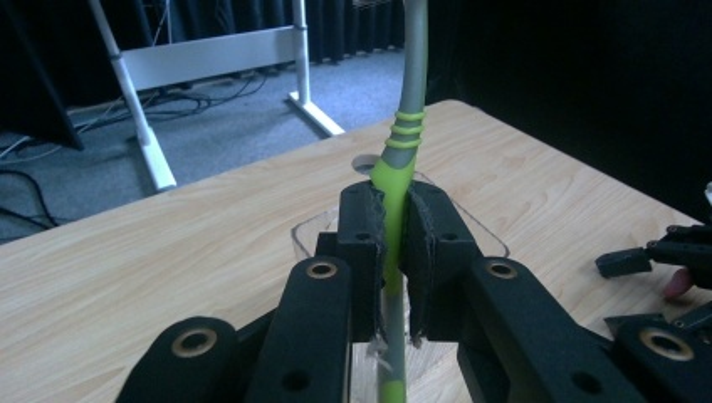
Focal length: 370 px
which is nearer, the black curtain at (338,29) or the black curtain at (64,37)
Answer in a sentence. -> Between the black curtain at (338,29) and the black curtain at (64,37), the one that comes first in depth is the black curtain at (64,37).
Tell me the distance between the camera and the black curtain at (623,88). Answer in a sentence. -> From where the picture was taken, the black curtain at (623,88) is about 100 cm away.
